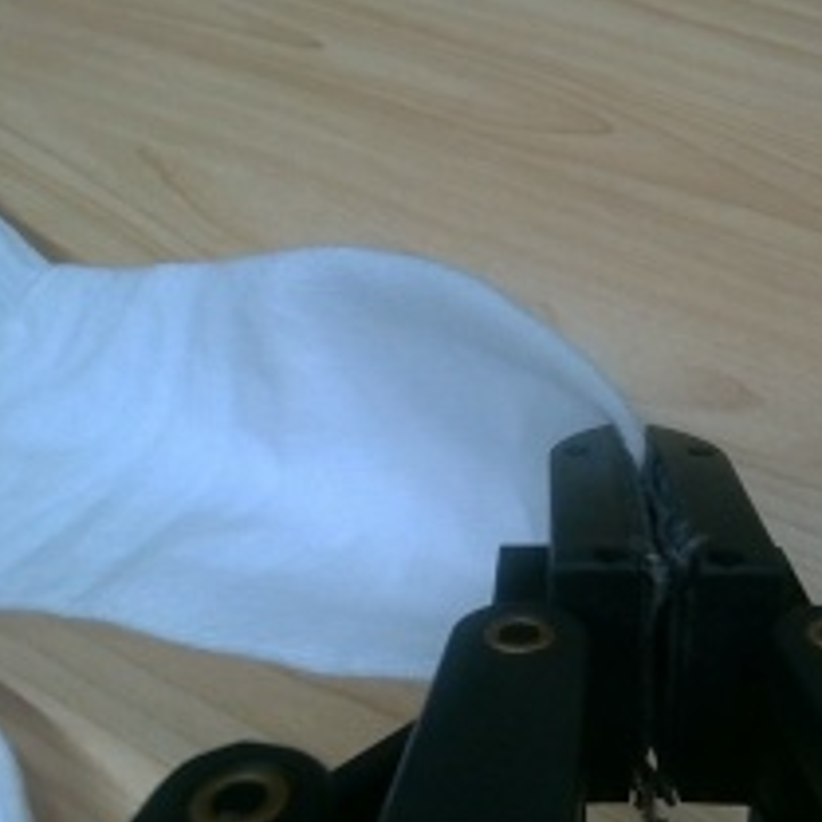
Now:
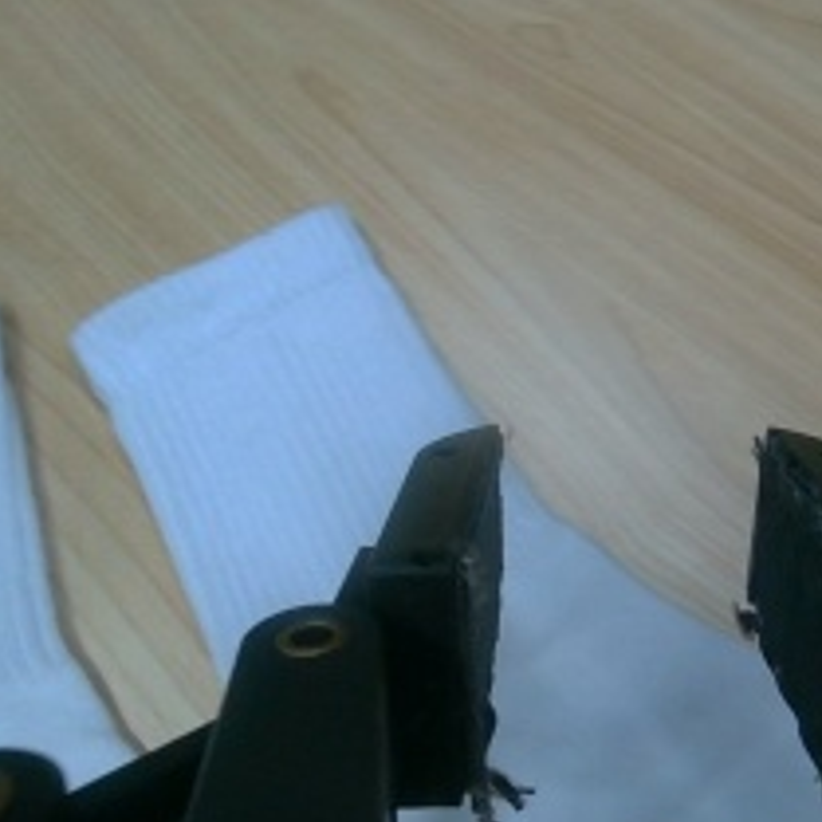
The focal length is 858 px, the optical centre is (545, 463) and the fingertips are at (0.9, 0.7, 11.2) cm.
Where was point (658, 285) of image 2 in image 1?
[179, 124]
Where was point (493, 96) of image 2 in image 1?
[41, 26]
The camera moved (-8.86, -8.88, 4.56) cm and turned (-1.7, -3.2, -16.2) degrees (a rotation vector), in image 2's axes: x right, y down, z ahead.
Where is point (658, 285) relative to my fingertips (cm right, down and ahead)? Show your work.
Match in image 1: (179, 124)
Lens distortion: small
Without the rotation = (179, 124) rotated by (1.7, 3.2, 16.2) degrees = (340, 19)
Disparity in x = 340 - 658 = -318 px
Pixels from centre = 340 - 545 = -205 px
Depth = (focal length · move right - pixels from centre · move ahead) / disparity = (858 · (-8.86) - (-205) · 4.56) / (-318) = (-7601.88 - (-934.8)) / (-318) = -6667.08 / (-318) = 21.0 cm
Right of the camera = (x - centre x) · depth / focal length = (658 - 545) · 21.0 / 858 = 2.8 cm
Down from the camera = (y - centre y) · depth / focal length = (285 - 463) · 21.0 / 858 = -4.4 cm
Offset = (right, down, depth) - fingertips = (2.8, -4.4, 21.0) - (0.9, 0.7, 11.2) = (1.9, -5.1, 9.8) cm
Is that point where the fingertips would close? no
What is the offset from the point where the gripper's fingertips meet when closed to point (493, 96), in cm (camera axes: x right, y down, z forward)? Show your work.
Match in image 1: (41, 26)
Lens distortion: small
Without the rotation = (41, 26) rotated by (1.7, 3.2, 16.2) degrees = (237, -111)
Disparity in x = 237 - 493 = -256 px
Pixels from centre = 237 - 545 = -308 px
Depth = (focal length · move right - pixels from centre · move ahead) / disparity = (858 · (-8.86) - (-308) · 4.56) / (-256) = (-7601.88 - (-1404.48)) / (-256) = -6197.4 / (-256) = 24.2 cm
Right of the camera = (x - centre x) · depth / focal length = (493 - 545) · 24.2 / 858 = -1.5 cm
Down from the camera = (y - centre y) · depth / focal length = (96 - 463) · 24.2 / 858 = -10.4 cm
Offset = (right, down, depth) - fingertips = (-1.5, -10.4, 24.2) - (0.9, 0.7, 11.2) = (-2.4, -11.1, 13.0) cm
Is that point where the fingertips would close? no
